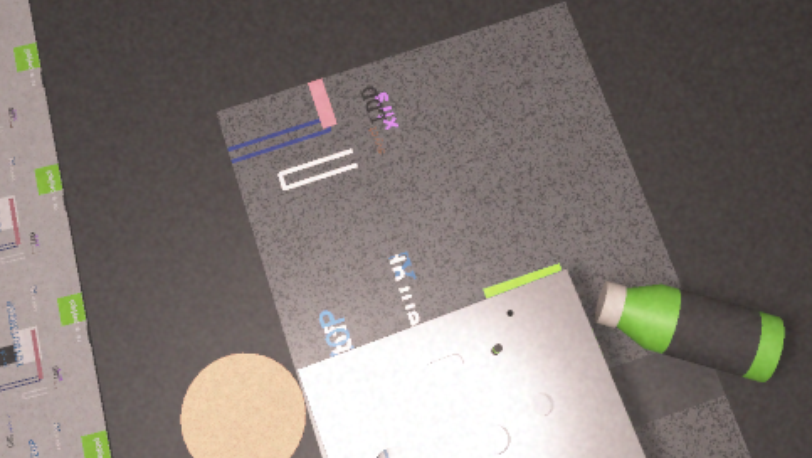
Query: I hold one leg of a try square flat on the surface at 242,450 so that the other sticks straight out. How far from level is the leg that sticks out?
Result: approx. 90°
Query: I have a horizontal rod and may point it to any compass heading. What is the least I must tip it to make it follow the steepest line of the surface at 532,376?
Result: approx. 0°
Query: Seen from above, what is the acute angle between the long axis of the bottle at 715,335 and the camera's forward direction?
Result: approx. 74°
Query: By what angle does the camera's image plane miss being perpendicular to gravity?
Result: approx. 12°
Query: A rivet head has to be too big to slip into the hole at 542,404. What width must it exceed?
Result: approx. 0.6 in
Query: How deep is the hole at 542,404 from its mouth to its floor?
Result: approx. 0.6 in
